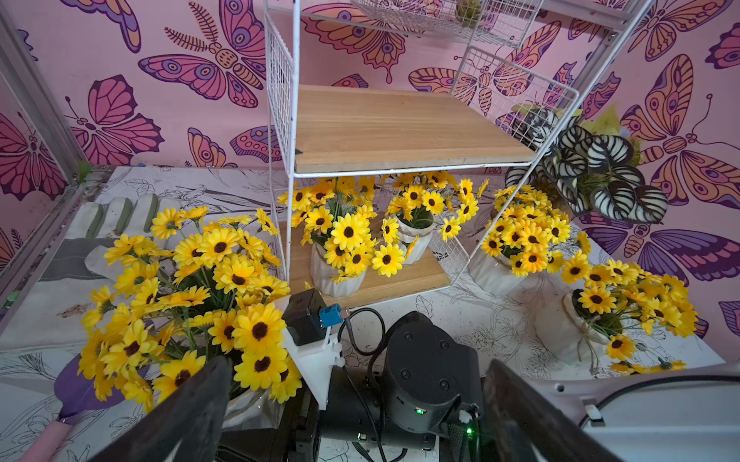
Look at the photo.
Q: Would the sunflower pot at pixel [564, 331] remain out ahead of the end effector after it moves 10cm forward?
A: Yes.
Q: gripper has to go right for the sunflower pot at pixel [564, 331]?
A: Yes.
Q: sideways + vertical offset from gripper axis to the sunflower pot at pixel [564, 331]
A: 31.6cm to the right, 22.7cm down.
